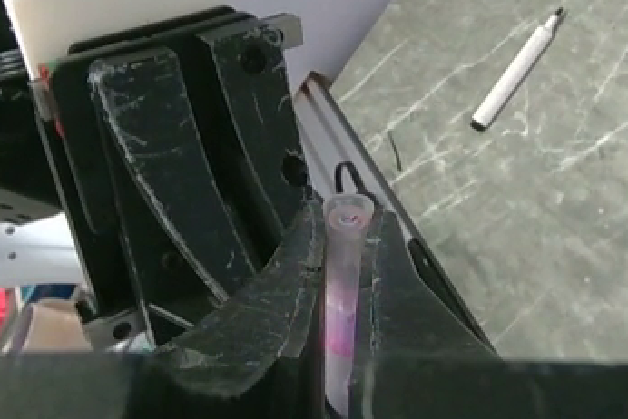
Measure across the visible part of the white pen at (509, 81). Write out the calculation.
Physical size ≈ 11.2 cm
Edges: (474, 129), (563, 10)
Size in the image = √((563 - 474)² + (129 - 10)²) = 149 px
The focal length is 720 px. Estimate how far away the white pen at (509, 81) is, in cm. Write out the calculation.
Distance from the camera = focal length · physical size / size in the image = 720 · 11.2 / 149 = 54.1 cm
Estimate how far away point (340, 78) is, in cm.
74.6
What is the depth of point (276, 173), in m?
0.195
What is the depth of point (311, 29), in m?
0.748
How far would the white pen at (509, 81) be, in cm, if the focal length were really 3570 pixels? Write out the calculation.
Distance from the camera = focal length · physical size / size in the image = 3570 · 11.2 / 149 = 268.3 cm
